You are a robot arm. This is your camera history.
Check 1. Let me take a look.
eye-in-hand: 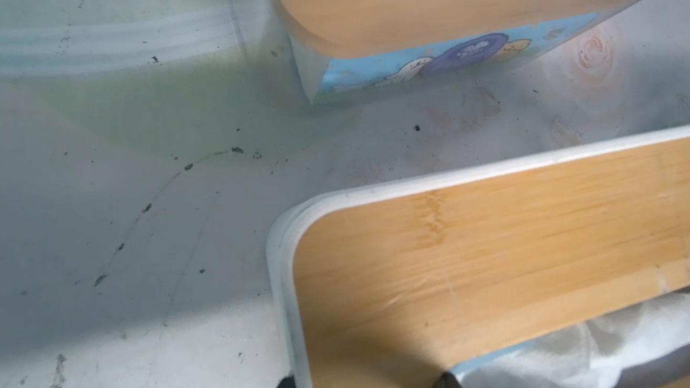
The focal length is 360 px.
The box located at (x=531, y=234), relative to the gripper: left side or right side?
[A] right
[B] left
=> [A]
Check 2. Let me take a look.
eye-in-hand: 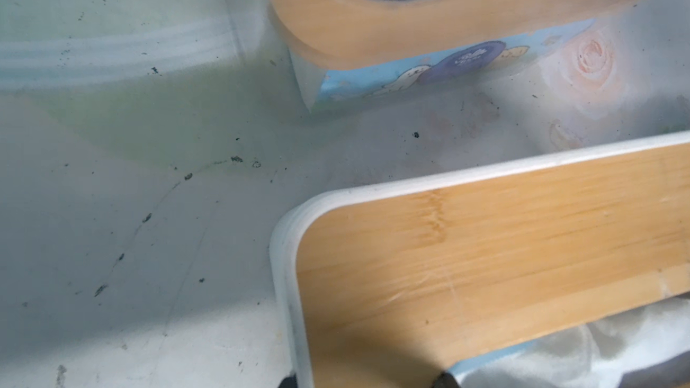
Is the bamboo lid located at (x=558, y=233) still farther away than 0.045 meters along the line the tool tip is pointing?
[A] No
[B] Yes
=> [A]
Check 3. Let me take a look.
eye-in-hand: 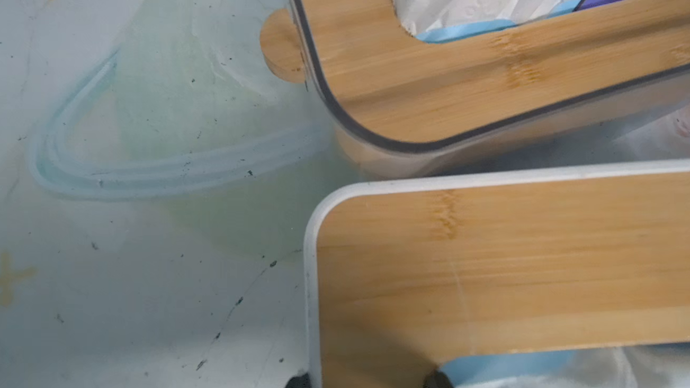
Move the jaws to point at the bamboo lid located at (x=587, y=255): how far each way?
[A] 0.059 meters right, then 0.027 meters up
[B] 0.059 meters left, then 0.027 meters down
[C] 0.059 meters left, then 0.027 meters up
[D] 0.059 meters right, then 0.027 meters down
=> [A]
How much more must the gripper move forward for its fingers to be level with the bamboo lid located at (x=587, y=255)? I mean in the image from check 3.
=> 0.014 meters
